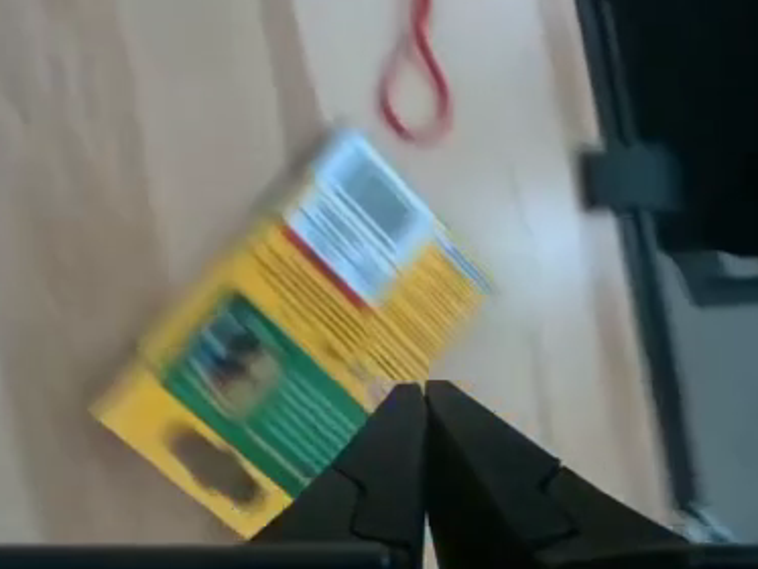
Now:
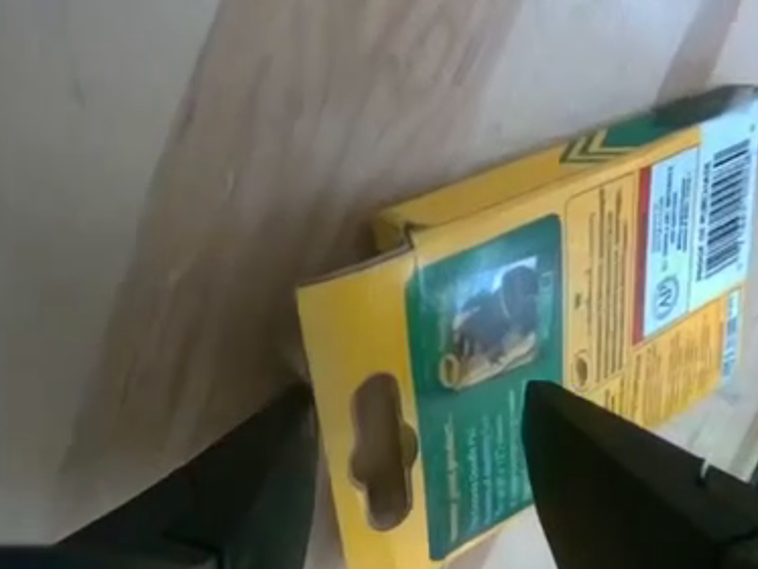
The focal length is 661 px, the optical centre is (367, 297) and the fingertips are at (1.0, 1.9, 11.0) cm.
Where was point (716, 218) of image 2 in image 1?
[374, 210]
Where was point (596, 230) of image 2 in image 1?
[271, 277]
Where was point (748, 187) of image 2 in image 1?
[388, 177]
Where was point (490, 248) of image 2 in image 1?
[201, 333]
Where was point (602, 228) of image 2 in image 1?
[275, 274]
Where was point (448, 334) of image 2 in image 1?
[205, 388]
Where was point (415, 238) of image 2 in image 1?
[146, 354]
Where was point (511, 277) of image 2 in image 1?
[226, 338]
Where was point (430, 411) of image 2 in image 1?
[227, 431]
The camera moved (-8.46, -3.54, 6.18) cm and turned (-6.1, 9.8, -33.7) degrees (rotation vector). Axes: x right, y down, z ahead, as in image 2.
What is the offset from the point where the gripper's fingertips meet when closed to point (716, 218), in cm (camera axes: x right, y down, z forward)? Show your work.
Same point in image 1: (374, 210)
Lens distortion: small
With the camera's turn undone = (374, 210) rotated by (6.1, -9.8, 33.7) degrees = (335, 127)
Parallax in x = 335 - 716 = -381 px
Pixels from centre = 335 - 367 = -32 px
Depth = (focal length × move right - pixels from centre × move ahead) / parallax = (661 × (-8.46) - (-32) × 6.18) / (-381) = (-5592.06 - (-197.76)) / (-381) = -5394.3 / (-381) = 14.2 cm
Right of the camera = (x - centre x) × depth / focal length = (716 - 367) × 14.2 / 661 = 7.5 cm
Down from the camera = (y - centre y) × depth / focal length = (218 - 297) × 14.2 / 661 = -1.7 cm
From the fingertips = (right, down, depth) - fingertips = (7.5, -1.7, 14.2) - (1.0, 1.9, 11.0) = (6.5, -3.6, 3.2) cm
Would closing now pinch that exact spot? no
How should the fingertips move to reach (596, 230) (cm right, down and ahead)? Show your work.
Same point in image 1: (271, 277)
Lens distortion: small
With the camera's turn undone = (271, 277) rotated by (6.1, -9.8, 33.7) degrees = (206, 122)
Parallax in x = 206 - 596 = -390 px
Pixels from centre = 206 - 367 = -161 px
Depth = (focal length × move right - pixels from centre × move ahead) / parallax = (661 × (-8.46) - (-161) × 6.18) / (-390) = (-5592.06 - (-994.98)) / (-390) = -4597.08 / (-390) = 11.8 cm
Right of the camera = (x - centre x) × depth / focal length = (596 - 367) × 11.8 / 661 = 4.1 cm
Down from the camera = (y - centre y) × depth / focal length = (230 - 297) × 11.8 / 661 = -1.2 cm
From the fingertips = (right, down, depth) - fingertips = (4.1, -1.2, 11.8) - (1.0, 1.9, 11.0) = (3.1, -3.1, 0.8) cm
Would closing now pinch that exact spot? no
